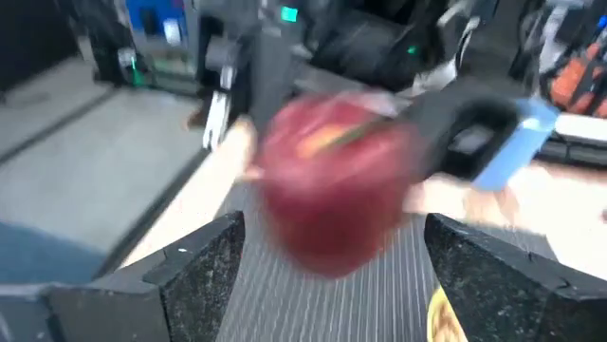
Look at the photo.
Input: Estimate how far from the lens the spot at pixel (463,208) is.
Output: About 0.367m.
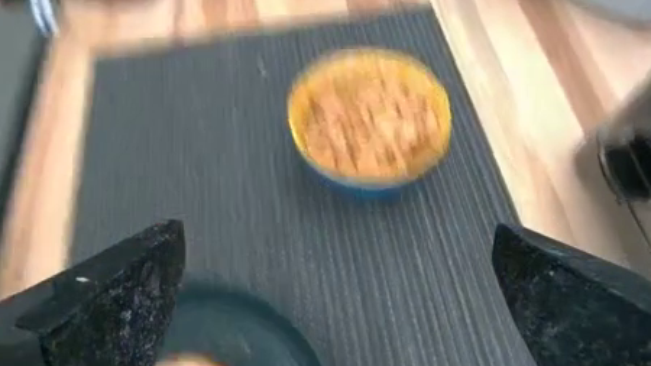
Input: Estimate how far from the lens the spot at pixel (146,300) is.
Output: About 0.085m.
